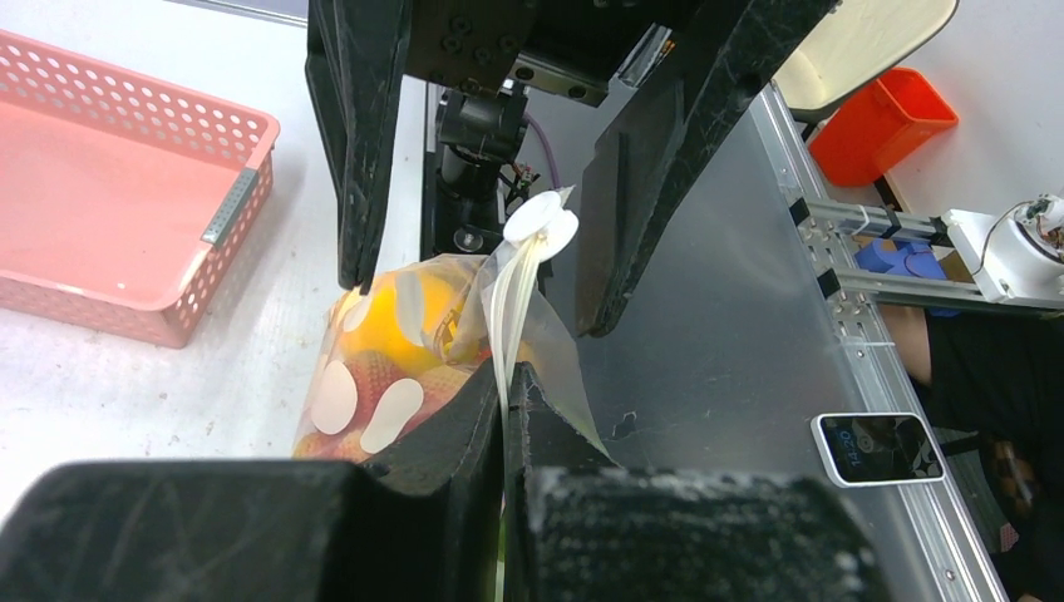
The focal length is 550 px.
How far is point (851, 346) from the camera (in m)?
0.664
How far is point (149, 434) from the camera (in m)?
0.402
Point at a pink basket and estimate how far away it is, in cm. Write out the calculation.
Position in the image: (138, 168)
Edges: (68, 322), (145, 76)
Span in the image = √((145 - 68)² + (322 - 76)²) = 258 px
Physical span ≈ 21.8 cm
Distance = focal length × physical span / span in the image = 550 × 21.8 / 258 = 46.5 cm
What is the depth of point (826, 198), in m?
0.773
